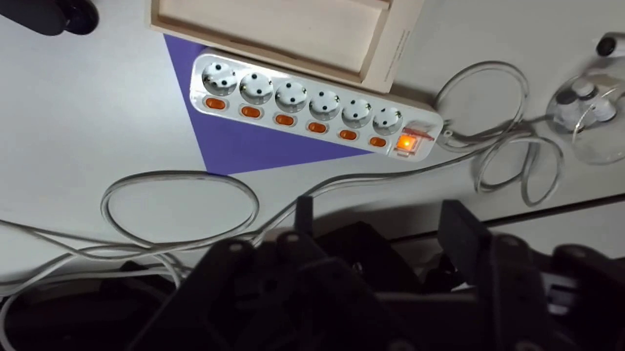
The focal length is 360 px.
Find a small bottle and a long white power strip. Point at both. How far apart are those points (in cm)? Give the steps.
Small bottle: pixel (567, 101), depth ≈ 49.2 cm
Long white power strip: pixel (281, 100), depth ≈ 44.3 cm
Difference across the image ≈ 38.9 cm
Depth difference = 49.2 - 44.3 = 4.9 cm
Total distance = √(difference across the image² + depth difference²) = √(38.9² + 4.9²) = 39.2 cm
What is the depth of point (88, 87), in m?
0.433
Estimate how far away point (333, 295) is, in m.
0.087
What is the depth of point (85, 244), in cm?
55.6
